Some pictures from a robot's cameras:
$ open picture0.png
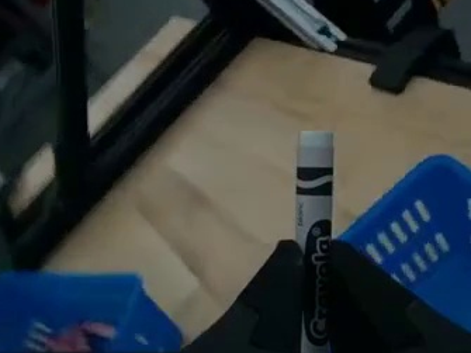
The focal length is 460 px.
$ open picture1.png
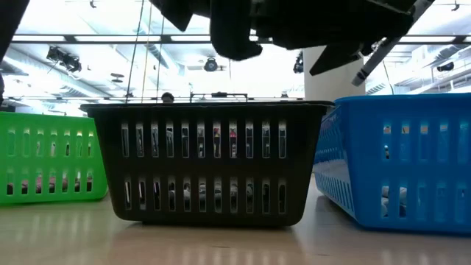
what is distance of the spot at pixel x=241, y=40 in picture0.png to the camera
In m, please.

0.44 metres from the camera.

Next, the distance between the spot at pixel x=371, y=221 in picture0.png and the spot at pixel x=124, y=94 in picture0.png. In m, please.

Around 0.38 metres, point to point.

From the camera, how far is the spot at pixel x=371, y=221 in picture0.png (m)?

0.19 metres from the camera.

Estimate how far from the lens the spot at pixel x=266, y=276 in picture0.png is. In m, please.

Approximately 0.08 metres.

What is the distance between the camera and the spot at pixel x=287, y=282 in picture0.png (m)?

Around 0.08 metres.

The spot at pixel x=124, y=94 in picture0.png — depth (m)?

Its depth is about 0.51 metres.

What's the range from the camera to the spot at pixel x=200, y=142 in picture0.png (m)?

It's roughly 0.39 metres from the lens.

